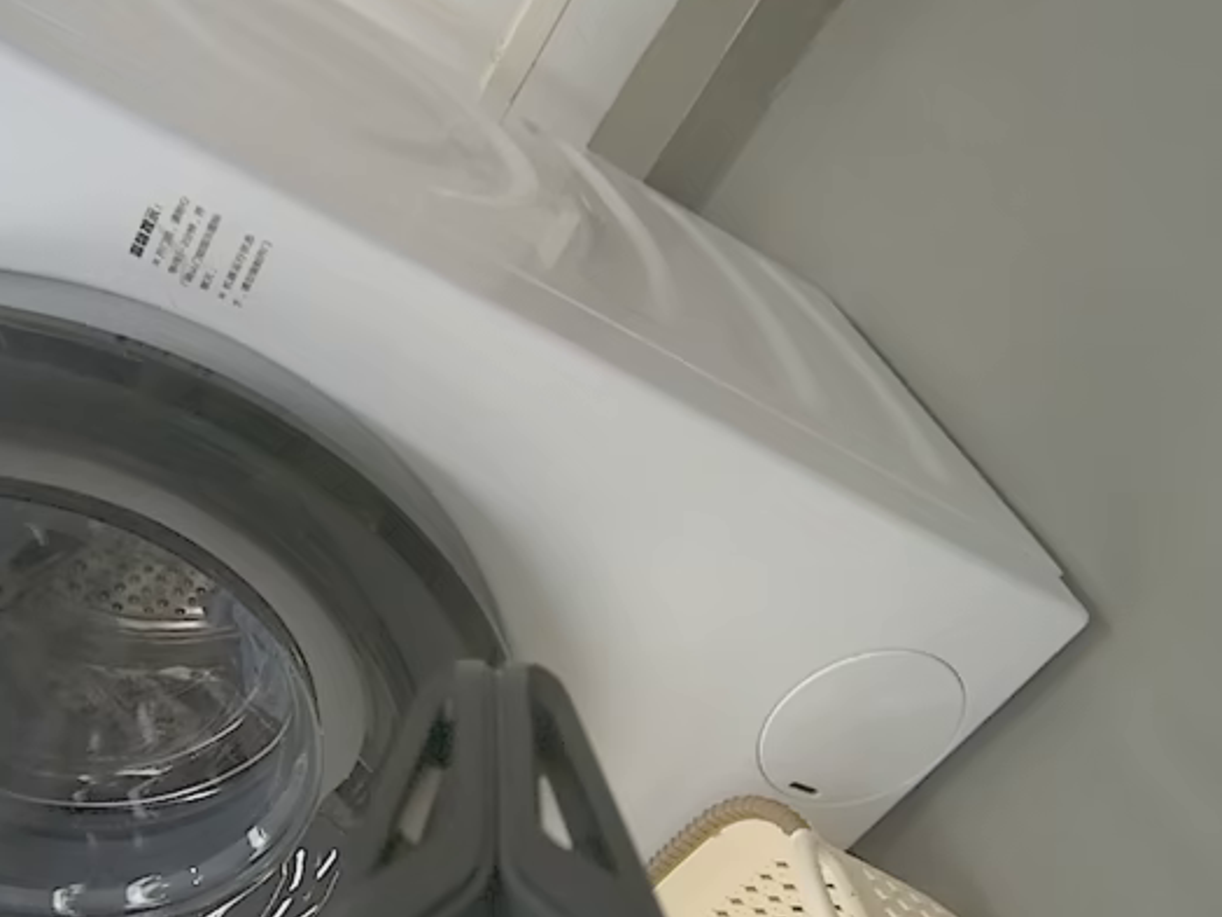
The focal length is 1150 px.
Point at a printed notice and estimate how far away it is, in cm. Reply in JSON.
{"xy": [185, 239], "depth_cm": 40.3}
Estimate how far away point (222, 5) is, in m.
0.542
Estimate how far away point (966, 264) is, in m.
0.747
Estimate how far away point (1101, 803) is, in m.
0.509
